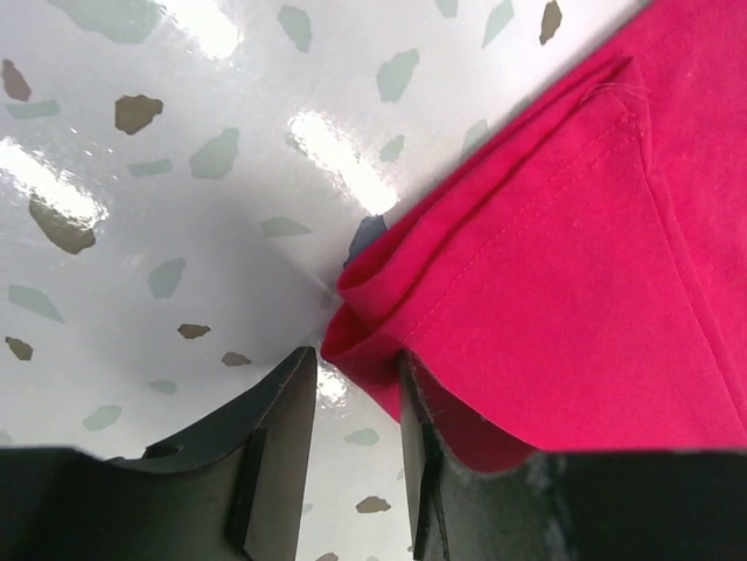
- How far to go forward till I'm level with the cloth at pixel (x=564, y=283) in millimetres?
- 37 millimeters
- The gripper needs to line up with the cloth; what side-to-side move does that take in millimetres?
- right 80 millimeters
